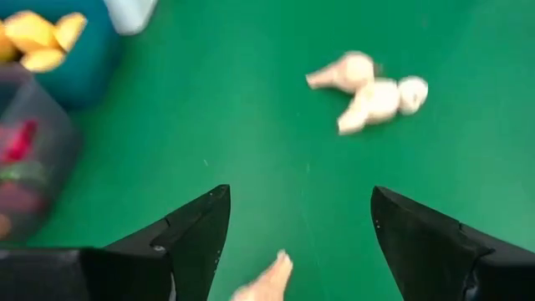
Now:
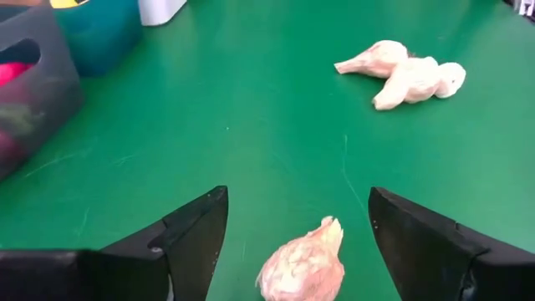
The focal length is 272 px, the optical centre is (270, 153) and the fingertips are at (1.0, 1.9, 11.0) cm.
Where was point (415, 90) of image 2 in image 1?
[374, 116]
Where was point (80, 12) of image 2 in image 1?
[60, 69]
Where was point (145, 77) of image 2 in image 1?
[132, 104]
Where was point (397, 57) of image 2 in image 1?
[362, 75]
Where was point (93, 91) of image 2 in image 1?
[88, 125]
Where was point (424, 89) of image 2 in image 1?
[383, 115]
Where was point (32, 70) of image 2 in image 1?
[36, 138]
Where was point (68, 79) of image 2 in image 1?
[66, 132]
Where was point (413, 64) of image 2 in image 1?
[374, 89]
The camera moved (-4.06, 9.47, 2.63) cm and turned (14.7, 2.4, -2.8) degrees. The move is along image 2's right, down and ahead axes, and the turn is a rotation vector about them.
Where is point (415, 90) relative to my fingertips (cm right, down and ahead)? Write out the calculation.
Same point in image 1: (374, 116)
Lens distortion: small
Corrected for the turn = (374, 116) rotated by (-14.7, -2.4, 2.8) degrees = (361, 191)
Shift in y = 191 - 90 = 101 px
Pixels from centre = 191 - 153 = 38 px
Depth = (focal length · move down - pixels from centre · move ahead) / shift = (272 · 9.47 - 38 · 2.63) / 101 = (2575.84 - 99.94) / 101 = 2475.9 / 101 = 24.5 cm
Right of the camera ≈ 13.2 cm
Down from the camera ≈ -5.7 cm
Offset = (right, down, depth) - fingertips = (13.2, -5.7, 24.5) - (1.0, 1.9, 11.0) = (12.2, -7.6, 13.5) cm
Between the fingers? no
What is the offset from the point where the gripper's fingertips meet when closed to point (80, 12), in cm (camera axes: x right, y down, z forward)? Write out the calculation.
Same point in image 1: (60, 69)
Lens distortion: small
Corrected for the turn = (60, 69) rotated by (-14.7, -2.4, 2.8) degrees = (55, 130)
Shift in y = 130 - 12 = 118 px
Pixels from centre = 130 - 153 = -23 px
Depth = (focal length · move down - pixels from centre · move ahead) / shift = (272 · 9.47 - (-23) · 2.63) / 118 = (2575.84 - (-60.49)) / 118 = 2636.33 / 118 = 22.3 cm
Right of the camera ≈ -15.8 cm
Down from the camera ≈ -11.7 cm
Offset = (right, down, depth) - fingertips = (-15.8, -11.7, 22.3) - (1.0, 1.9, 11.0) = (-16.8, -13.6, 11.3) cm
Between the fingers? no
